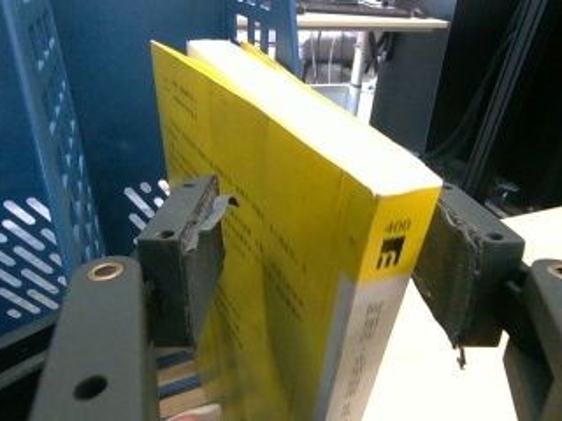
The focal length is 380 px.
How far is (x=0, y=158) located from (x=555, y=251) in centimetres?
51.8

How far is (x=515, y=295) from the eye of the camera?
7.4 centimetres

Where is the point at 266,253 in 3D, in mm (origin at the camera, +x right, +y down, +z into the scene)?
(-4, 12, 103)

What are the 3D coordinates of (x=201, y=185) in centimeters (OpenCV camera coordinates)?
(-2.0, -0.7, 9.8)

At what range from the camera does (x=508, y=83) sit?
1313mm

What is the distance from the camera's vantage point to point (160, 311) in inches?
3.13

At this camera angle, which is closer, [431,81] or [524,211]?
[524,211]

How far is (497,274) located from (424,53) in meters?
1.77

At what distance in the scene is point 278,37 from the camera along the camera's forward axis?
13.8cm

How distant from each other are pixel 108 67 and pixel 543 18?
1.45 m

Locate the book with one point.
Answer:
(287, 230)

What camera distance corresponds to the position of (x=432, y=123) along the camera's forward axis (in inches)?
66.05

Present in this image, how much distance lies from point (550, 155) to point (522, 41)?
0.41 m

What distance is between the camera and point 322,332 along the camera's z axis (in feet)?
0.28

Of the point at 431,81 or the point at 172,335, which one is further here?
the point at 431,81

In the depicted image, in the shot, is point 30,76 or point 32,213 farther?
point 32,213

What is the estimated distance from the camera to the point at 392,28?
1.34m

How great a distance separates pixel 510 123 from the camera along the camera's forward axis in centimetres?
138.3
